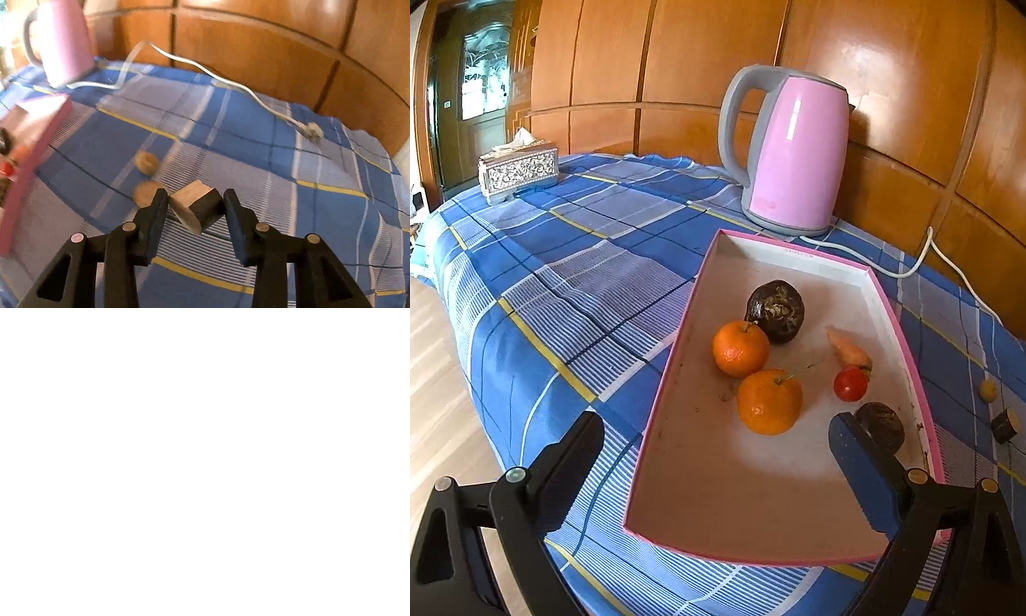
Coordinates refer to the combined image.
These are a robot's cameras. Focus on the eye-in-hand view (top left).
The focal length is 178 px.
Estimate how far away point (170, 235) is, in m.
0.159
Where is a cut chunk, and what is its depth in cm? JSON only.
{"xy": [198, 205], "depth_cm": 10.4}
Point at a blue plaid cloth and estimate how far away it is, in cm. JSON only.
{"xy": [257, 146], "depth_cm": 25.6}
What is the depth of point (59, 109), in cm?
23.3
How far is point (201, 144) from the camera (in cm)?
25.0
